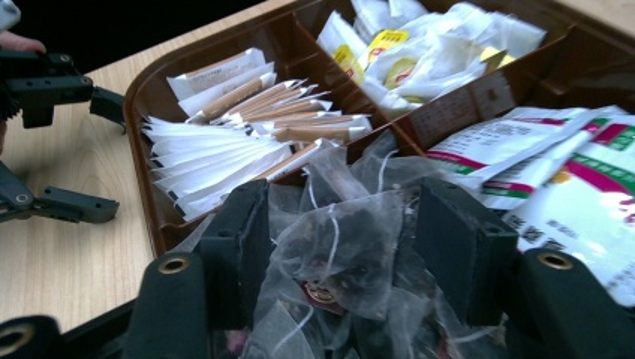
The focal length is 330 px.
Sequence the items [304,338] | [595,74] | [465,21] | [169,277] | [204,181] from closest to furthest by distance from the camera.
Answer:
1. [169,277]
2. [304,338]
3. [204,181]
4. [595,74]
5. [465,21]

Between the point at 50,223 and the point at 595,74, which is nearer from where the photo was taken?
the point at 595,74

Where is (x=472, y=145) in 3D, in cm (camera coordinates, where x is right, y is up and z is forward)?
(8.5, 1.8, 17.7)

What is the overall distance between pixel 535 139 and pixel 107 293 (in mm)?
252

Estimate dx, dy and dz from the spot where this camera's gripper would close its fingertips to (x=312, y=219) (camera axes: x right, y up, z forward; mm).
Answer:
(-11, -11, 31)

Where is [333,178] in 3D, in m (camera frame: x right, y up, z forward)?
(0.008, 0.000, 0.152)

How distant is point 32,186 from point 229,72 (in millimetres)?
183

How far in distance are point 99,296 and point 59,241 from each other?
2.35 inches

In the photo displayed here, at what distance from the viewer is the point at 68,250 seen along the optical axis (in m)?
0.216

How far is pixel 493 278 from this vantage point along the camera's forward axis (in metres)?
0.071

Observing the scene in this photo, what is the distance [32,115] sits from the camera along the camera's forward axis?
9.11 inches

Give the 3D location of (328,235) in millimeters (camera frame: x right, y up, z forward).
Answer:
(5, -24, 139)

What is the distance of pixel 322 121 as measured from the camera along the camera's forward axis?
175mm

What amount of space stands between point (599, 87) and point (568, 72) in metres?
0.019

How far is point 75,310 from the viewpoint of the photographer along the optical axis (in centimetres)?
19.2

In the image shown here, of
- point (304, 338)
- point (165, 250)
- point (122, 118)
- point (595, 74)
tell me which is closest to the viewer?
point (304, 338)

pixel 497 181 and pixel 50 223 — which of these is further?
pixel 50 223

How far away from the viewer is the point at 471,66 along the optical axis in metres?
0.185

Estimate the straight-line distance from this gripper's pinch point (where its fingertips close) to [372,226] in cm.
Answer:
3.4

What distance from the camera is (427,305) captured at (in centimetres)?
12.4

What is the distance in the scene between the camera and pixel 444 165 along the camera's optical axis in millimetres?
146

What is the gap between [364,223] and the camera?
0.459 feet

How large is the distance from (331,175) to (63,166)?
239 mm

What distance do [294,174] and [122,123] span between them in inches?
7.21

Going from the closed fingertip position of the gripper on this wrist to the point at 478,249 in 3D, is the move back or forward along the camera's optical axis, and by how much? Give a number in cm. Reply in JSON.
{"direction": "back", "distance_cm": 4.3}

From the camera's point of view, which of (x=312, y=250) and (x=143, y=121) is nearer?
(x=312, y=250)

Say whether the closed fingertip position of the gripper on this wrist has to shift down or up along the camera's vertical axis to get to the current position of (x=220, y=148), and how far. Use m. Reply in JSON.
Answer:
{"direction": "up", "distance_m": 0.023}
